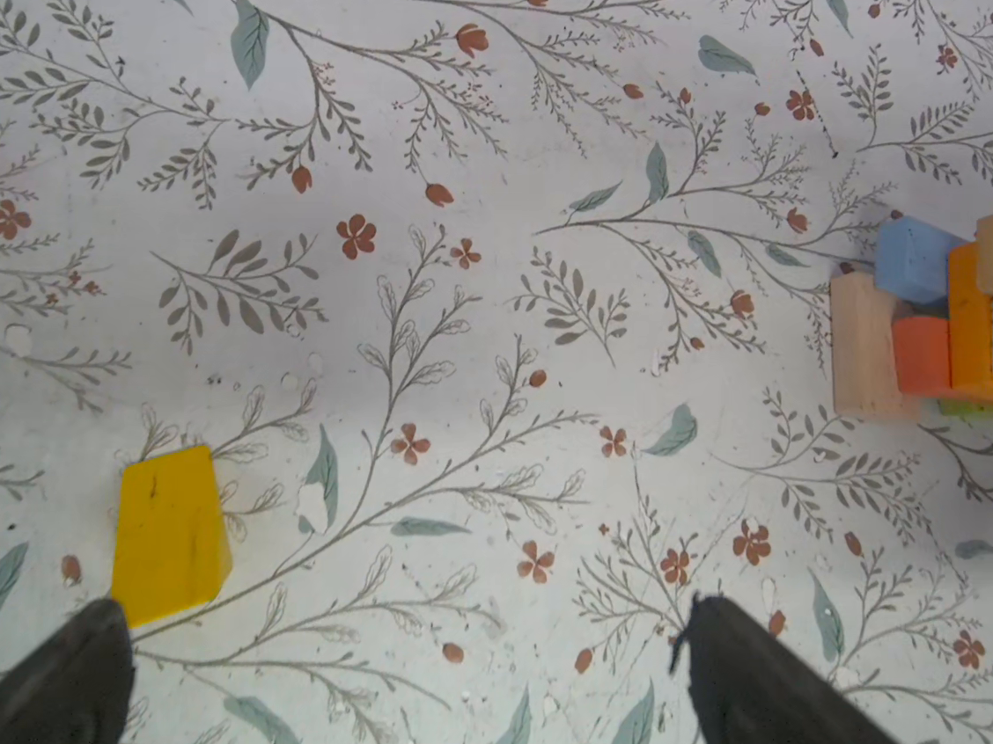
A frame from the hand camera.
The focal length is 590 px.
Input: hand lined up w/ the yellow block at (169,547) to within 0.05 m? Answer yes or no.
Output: No
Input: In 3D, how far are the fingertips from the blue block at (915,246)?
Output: Approx. 27.8 cm
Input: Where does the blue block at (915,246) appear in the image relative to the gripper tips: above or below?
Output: Above
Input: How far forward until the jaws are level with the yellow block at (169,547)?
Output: Approx. 6.7 cm
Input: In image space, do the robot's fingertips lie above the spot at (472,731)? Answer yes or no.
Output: Yes
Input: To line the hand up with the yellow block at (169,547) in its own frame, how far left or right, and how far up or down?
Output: 7.3 cm to the left and 5.6 cm down
